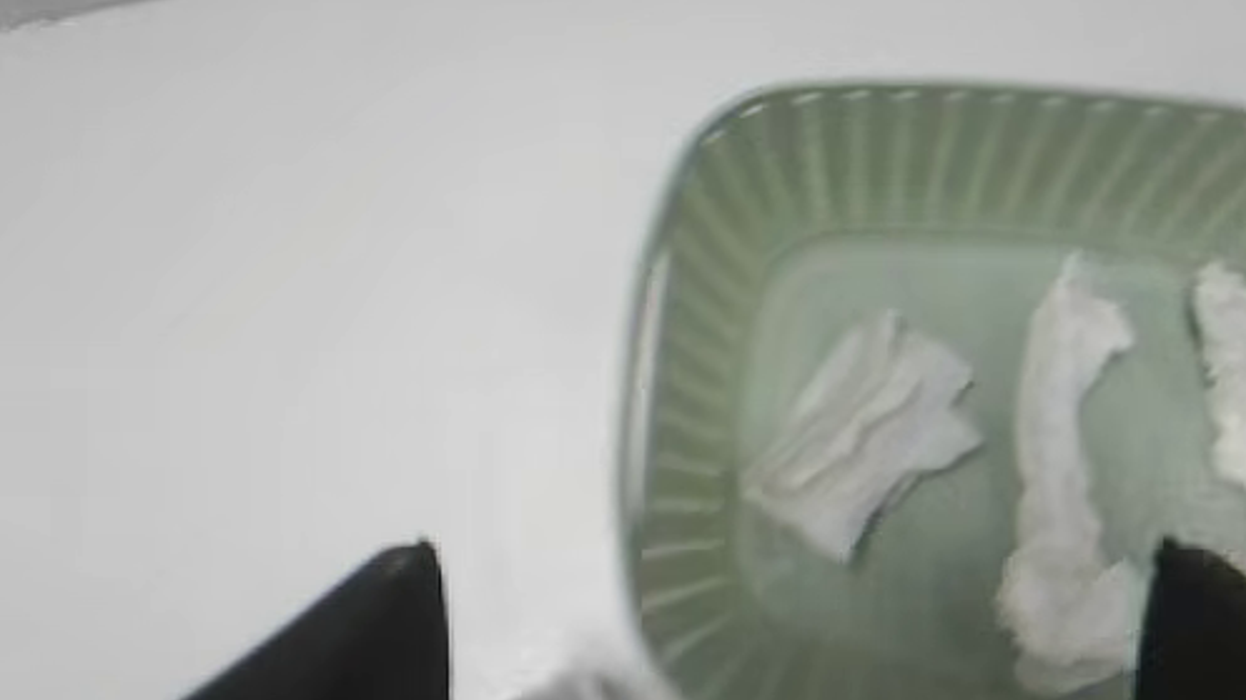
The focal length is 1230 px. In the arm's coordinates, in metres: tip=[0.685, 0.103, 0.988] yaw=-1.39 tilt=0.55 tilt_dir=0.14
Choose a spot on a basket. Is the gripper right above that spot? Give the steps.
Basket: pixel (715, 400)
Going straight down, the gripper lands at: (758, 583)
Error right in the picture ~ -0.012 m
Error up in the picture ~ 0.049 m
Picture right, in the arm's axes = (cos(yaw), sin(yaw)) = (cos(-1.39), sin(-1.39)) = (0.180, -0.984)
Picture up, in the arm's axes = (-sin(yaw), cos(yaw)) = (0.984, 0.180)
Move = error right * picture right + error up * picture up = -0.012 * (0.180, -0.984) + 0.049 * (0.984, 0.180) = (0.046, 0.021) m
Goal = tip + move = (0.685, 0.103) + (0.046, 0.021) = (0.731, 0.124) m
Distance to move = sqrt(0.046**2 + 0.021**2) = 0.051 m
Lined up (within 0.02 m)? 0.051 >= 0.02, so no
